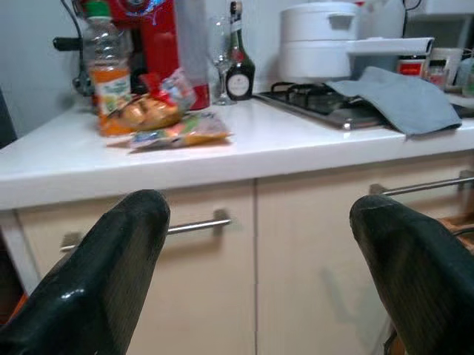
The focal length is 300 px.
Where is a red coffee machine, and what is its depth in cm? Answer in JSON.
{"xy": [167, 36], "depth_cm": 55.6}
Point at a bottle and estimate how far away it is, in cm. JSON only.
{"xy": [106, 57], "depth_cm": 40.1}
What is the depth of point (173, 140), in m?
0.355
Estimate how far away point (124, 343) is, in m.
0.072
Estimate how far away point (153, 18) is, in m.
0.536
